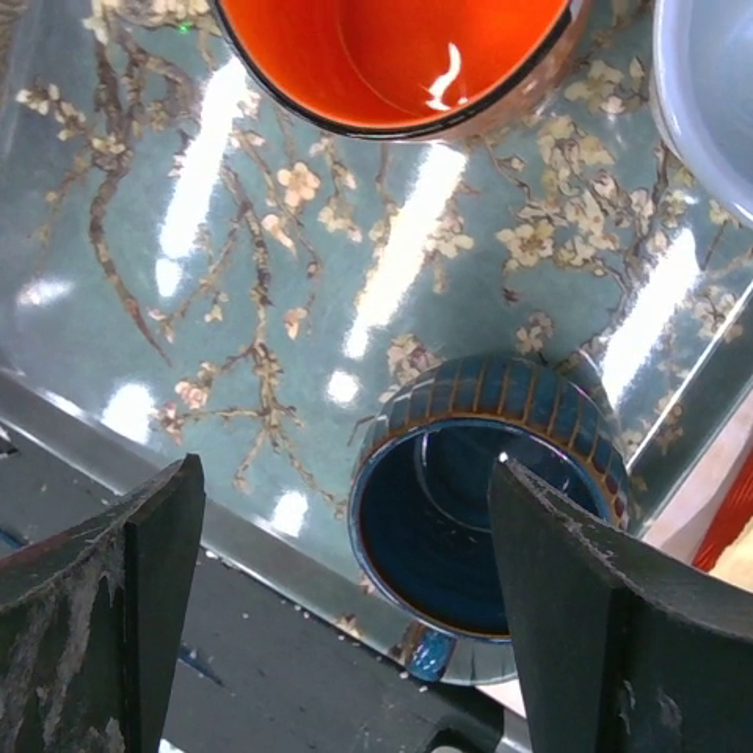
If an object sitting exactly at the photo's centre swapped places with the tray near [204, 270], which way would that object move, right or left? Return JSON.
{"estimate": "left"}

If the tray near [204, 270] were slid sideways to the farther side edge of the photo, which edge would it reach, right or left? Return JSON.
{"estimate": "right"}

